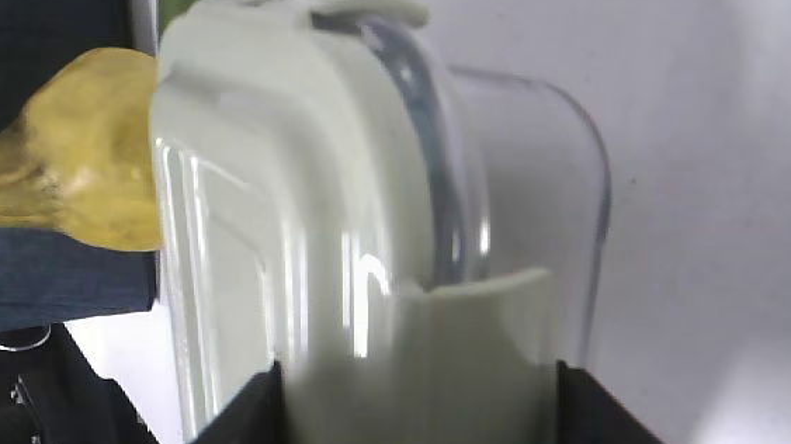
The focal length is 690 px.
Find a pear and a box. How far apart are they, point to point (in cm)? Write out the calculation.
Pear: pixel (77, 148), depth ≈ 22.7 cm
Box: pixel (325, 240), depth ≈ 9.1 cm
Difference across the image ≈ 10.7 cm
Depth difference = 22.7 - 9.1 = 13.6 cm
Straight-line distance = √(difference across the image² + depth difference²) = √(10.7² + 13.6²) = 17.3 cm
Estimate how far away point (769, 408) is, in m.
0.125
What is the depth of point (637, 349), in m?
0.143
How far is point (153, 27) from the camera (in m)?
0.295
